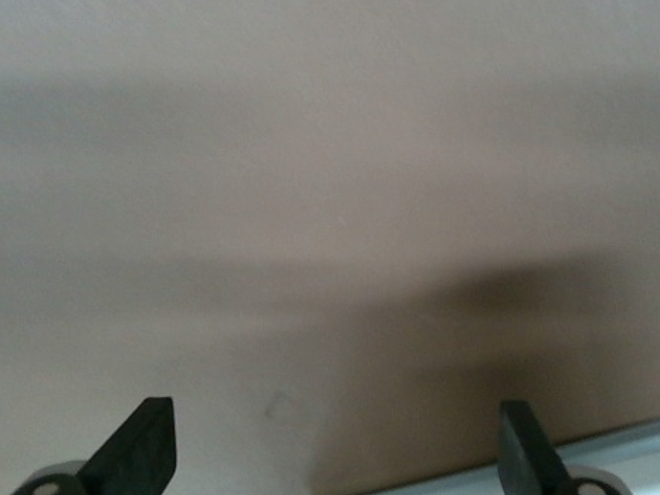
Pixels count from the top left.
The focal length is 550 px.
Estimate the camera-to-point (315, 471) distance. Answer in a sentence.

Point (315, 471) sits about 13.5 inches away.

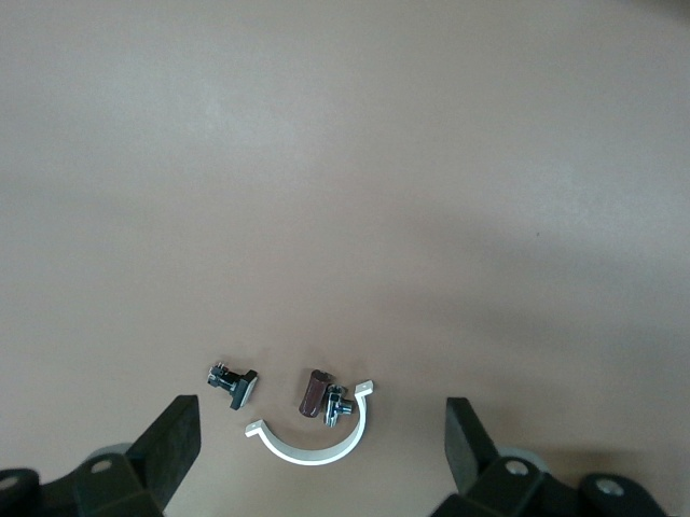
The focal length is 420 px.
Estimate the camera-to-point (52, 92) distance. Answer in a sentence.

Point (52, 92) sits about 20.6 inches away.

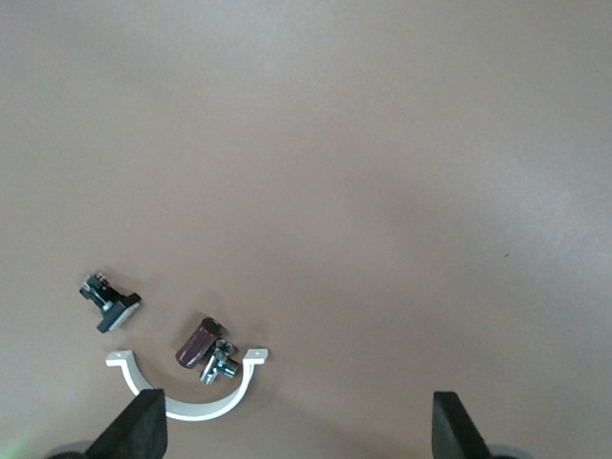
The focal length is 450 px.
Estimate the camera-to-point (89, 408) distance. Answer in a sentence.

Point (89, 408) sits about 23.8 inches away.

